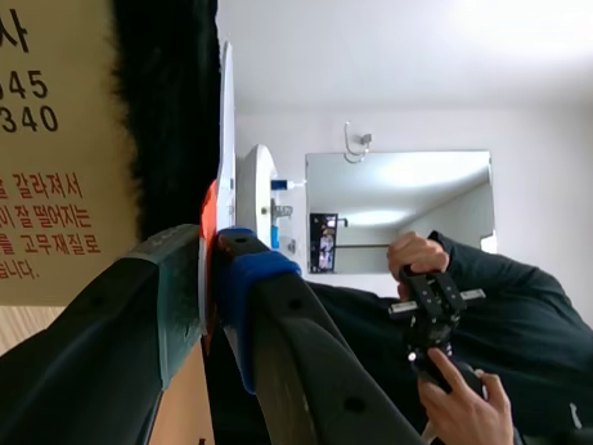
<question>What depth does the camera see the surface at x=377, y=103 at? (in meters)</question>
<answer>2.34 m.</answer>
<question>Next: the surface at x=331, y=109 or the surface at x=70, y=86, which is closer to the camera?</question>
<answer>The surface at x=70, y=86.</answer>
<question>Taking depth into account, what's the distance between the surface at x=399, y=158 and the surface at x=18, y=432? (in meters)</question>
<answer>2.48 m.</answer>
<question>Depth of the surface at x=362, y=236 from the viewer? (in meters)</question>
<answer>2.85 m.</answer>
